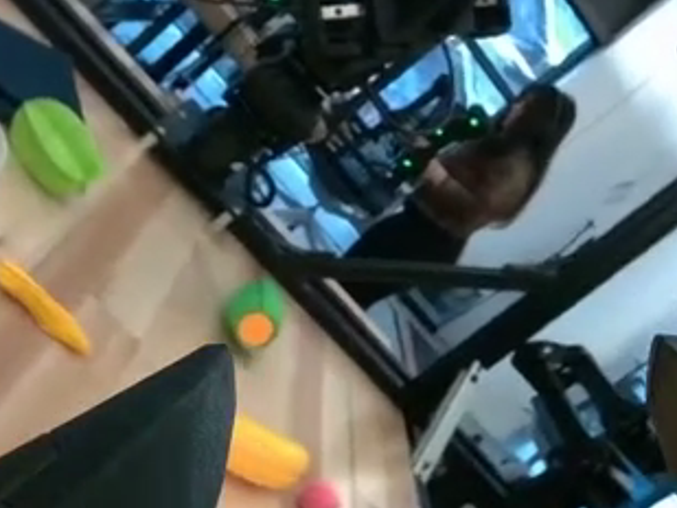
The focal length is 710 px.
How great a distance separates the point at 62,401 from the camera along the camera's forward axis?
14.47 inches

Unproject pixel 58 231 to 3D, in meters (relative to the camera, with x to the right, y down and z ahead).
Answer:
(-0.183, -0.015, 0.473)

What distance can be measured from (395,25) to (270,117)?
19.5cm

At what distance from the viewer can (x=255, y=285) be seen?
1.963 feet

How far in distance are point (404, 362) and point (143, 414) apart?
81.4 cm

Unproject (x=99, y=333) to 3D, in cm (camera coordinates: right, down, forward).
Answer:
(-14.3, 4.8, 43.5)

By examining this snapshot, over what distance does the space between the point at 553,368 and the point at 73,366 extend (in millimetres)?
763

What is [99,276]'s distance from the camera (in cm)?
47.7

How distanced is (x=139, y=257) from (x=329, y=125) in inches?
9.97

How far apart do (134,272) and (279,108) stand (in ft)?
0.816

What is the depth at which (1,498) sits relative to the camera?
63 mm

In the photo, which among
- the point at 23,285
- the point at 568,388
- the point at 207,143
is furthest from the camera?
the point at 568,388

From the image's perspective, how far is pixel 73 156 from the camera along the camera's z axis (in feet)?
1.613

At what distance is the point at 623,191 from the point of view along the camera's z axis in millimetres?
4451

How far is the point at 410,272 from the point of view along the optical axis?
2.646 ft

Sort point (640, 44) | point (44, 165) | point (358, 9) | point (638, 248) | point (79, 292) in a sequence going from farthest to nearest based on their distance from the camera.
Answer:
point (640, 44) > point (638, 248) > point (358, 9) > point (44, 165) > point (79, 292)

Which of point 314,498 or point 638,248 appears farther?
point 638,248

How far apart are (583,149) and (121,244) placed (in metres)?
4.311

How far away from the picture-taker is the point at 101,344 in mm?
430

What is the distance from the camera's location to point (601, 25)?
14.050 ft

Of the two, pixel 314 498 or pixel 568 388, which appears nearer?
pixel 314 498

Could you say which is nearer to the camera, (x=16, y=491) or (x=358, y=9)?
(x=16, y=491)

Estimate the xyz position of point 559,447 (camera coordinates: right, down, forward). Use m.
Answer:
(0.286, 0.250, 0.904)
